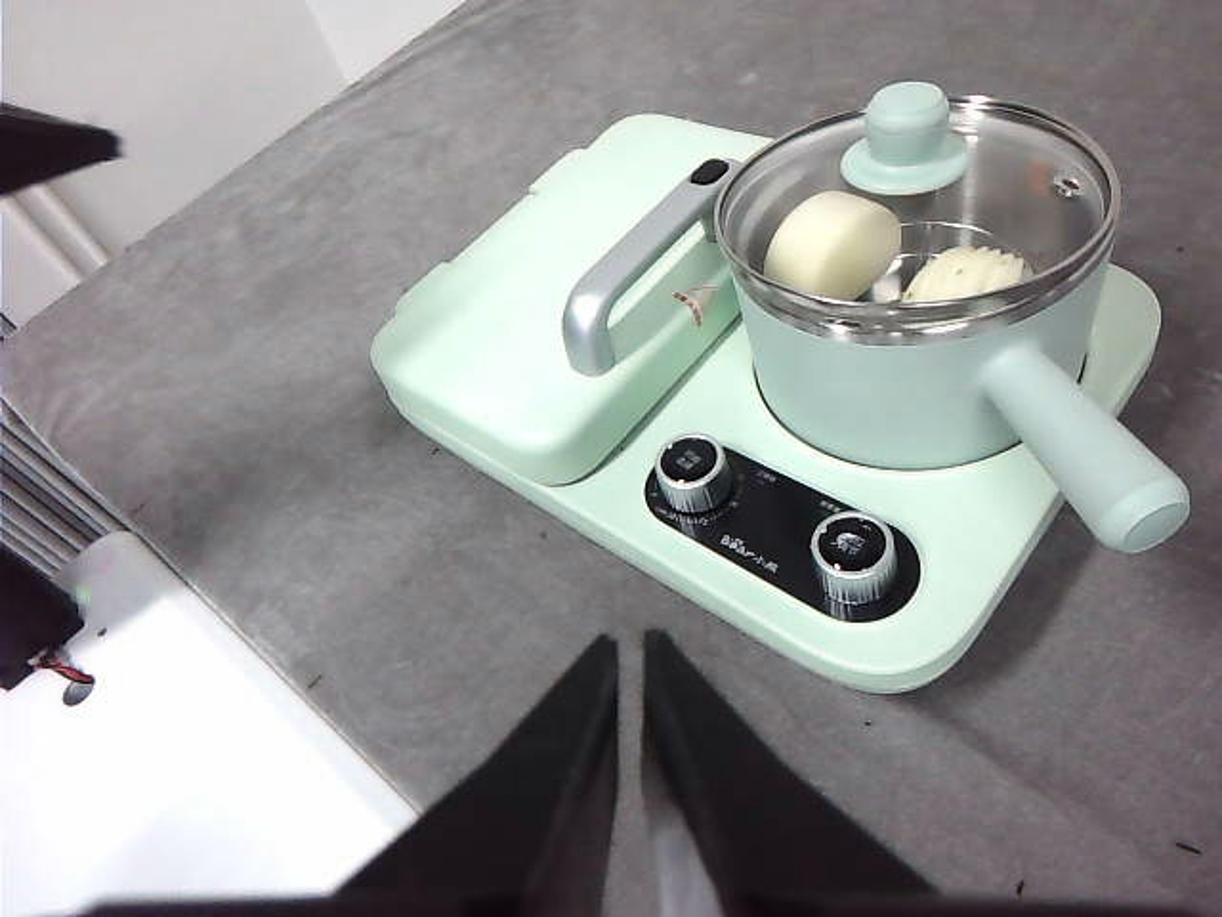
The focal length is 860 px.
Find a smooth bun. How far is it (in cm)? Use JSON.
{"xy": [833, 241], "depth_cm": 39.4}
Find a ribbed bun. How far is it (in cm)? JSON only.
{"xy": [970, 276], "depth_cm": 35.9}
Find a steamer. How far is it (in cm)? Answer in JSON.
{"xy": [919, 381], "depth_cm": 33.7}
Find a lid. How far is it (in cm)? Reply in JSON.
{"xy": [919, 180], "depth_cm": 33.8}
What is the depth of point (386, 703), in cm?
43.7
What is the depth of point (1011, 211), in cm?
36.8
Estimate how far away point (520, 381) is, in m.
0.43
